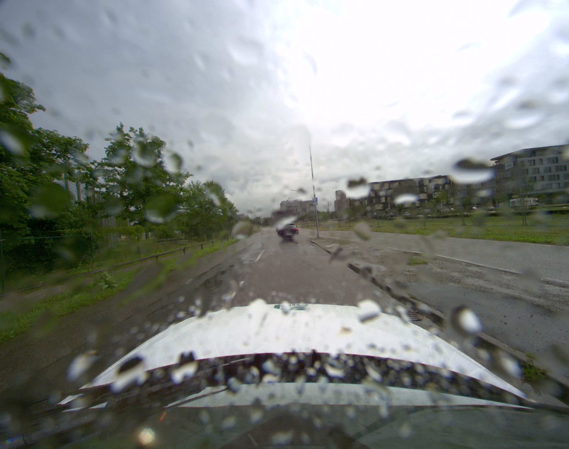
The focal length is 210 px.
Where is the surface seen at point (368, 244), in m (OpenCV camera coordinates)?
(4.13, 1.09, 10.98)

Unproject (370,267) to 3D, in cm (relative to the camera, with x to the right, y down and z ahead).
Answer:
(242, 128, 625)

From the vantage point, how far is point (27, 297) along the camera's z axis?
17.7 feet

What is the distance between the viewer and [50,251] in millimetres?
9473

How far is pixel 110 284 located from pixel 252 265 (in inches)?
153

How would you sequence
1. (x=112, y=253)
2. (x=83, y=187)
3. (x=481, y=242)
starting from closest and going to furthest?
(x=481, y=242), (x=83, y=187), (x=112, y=253)

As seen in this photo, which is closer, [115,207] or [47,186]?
[47,186]

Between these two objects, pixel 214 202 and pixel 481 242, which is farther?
pixel 214 202

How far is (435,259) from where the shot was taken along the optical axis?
6.36 meters

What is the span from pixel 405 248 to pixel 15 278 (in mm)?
16014

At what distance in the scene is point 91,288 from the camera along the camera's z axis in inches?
226

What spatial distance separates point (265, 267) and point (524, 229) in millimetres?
11572

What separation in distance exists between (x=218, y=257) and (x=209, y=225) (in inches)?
631

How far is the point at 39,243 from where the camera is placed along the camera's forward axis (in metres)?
9.60

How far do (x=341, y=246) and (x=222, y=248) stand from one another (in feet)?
28.2

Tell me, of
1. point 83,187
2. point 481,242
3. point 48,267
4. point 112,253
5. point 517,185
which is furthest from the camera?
point 517,185

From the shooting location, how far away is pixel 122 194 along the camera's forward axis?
18.8m

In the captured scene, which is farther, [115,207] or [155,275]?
[115,207]

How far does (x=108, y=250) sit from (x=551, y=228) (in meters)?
33.3

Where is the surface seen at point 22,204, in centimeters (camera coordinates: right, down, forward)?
(-917, -64, 735)

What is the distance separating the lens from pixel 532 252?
18.6 ft

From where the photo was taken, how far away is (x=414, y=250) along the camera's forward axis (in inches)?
314

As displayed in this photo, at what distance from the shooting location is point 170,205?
2209 cm
